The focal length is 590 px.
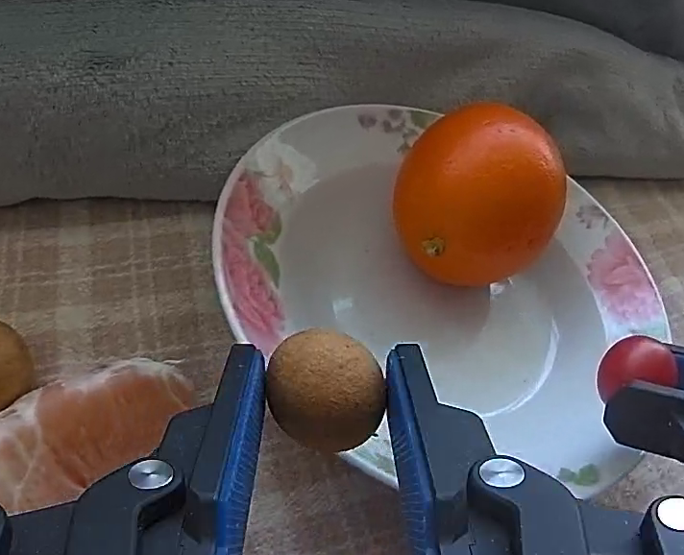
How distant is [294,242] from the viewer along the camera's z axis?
0.684ft

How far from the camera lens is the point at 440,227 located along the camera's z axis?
19.6 cm

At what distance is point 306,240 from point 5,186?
0.113 meters

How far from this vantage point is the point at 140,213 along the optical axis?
22.0 centimetres

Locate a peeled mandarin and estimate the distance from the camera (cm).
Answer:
[69,442], 14.1 cm

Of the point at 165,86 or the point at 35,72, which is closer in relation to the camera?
the point at 35,72

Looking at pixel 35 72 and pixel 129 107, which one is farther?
pixel 129 107

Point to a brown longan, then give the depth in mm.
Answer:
(326,389), 113 mm

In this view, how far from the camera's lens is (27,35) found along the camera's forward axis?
0.543 feet

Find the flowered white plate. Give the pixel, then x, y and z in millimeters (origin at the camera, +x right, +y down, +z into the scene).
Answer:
(338, 283), at (-1, 2, 214)

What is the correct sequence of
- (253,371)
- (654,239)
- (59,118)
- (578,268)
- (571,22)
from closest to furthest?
(253,371) < (59,118) < (578,268) < (571,22) < (654,239)

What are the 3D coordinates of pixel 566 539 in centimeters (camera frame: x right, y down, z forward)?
(2.9, 3.5, 6.8)

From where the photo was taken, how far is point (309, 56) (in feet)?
0.729

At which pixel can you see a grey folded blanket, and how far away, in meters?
(146, 91), 0.187 meters

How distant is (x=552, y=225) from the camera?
0.209 m

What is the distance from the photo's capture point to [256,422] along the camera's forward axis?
0.107m

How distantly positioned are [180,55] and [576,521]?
0.186 m

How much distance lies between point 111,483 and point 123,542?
0.013 m

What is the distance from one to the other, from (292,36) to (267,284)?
0.100m

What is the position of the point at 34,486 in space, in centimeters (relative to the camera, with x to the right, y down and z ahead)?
(-7.8, 5.6, 13.1)

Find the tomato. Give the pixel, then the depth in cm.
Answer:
[636,365], 15.2 cm

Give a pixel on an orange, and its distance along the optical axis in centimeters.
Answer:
(479, 194), 19.3 centimeters

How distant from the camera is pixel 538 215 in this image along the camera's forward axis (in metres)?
0.203
